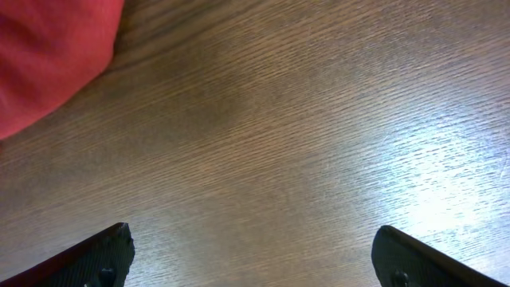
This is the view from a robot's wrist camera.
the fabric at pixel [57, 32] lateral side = left
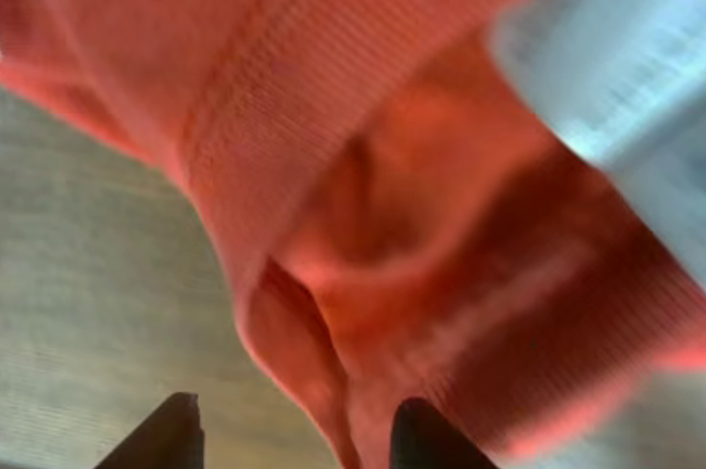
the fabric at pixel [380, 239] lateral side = right
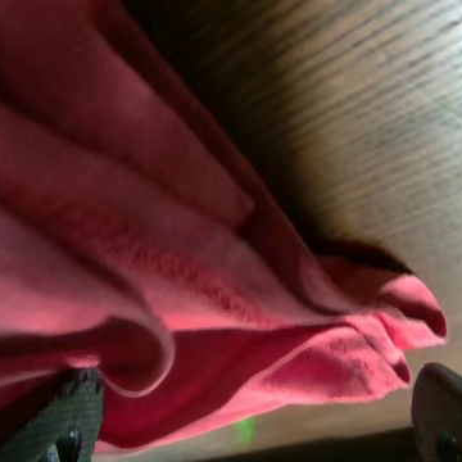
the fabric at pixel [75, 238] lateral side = left
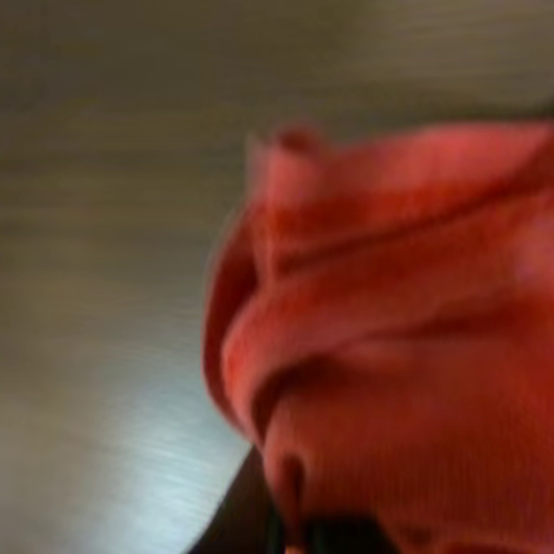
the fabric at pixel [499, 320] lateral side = right
